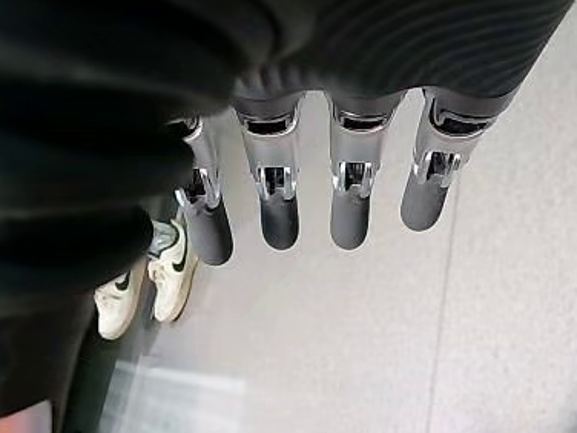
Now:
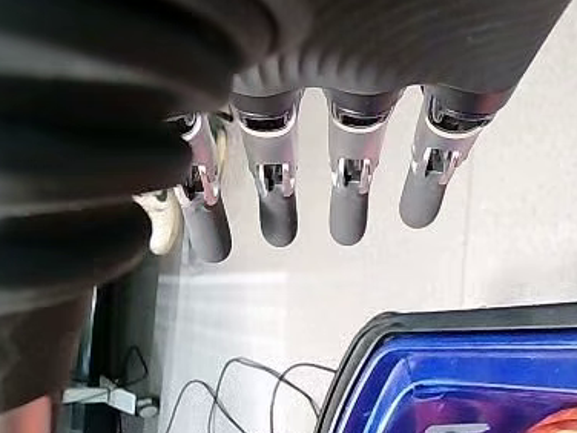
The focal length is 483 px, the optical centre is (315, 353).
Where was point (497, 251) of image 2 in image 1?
[466, 407]
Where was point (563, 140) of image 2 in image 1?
[539, 302]
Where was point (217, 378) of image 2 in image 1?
out of view
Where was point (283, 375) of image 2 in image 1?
out of view
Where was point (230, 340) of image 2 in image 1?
out of view
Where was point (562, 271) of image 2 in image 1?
out of view
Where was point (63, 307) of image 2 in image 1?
on the gripper
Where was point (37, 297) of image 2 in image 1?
on the gripper
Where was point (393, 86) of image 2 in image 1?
on the gripper
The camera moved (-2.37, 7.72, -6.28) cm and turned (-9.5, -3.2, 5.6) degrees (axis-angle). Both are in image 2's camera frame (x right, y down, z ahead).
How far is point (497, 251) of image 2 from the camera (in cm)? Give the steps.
Match in image 1: (466, 407)
Lens distortion: small
Corrected for the turn = (466, 407) rotated by (9.5, 3.2, -5.6) degrees = (497, 310)
Parallax in y = 310 - 251 = 59 px
Pixels from centre = 310 - 353 = -43 px
Depth = (focal length × move down - pixels from centre × move ahead) / parallax = (483 × 7.72 - (-43) × (-6.28)) / 59 = (3728.76 - 270.04) / 59 = 3458.72 / 59 = 58.6 cm
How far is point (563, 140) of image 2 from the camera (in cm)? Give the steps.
Match in image 1: (539, 302)
Lens distortion: small
Corrected for the turn = (539, 302) rotated by (9.5, 3.2, -5.6) degrees = (571, 191)
Parallax in y = 191 - 140 = 51 px
Pixels from centre = 191 - 353 = -162 px
Depth = (focal length × move down - pixels from centre × move ahead) / parallax = (483 × 7.72 - (-162) × (-6.28)) / 51 = (3728.76 - 1017.36) / 51 = 2711.4 / 51 = 53.2 cm
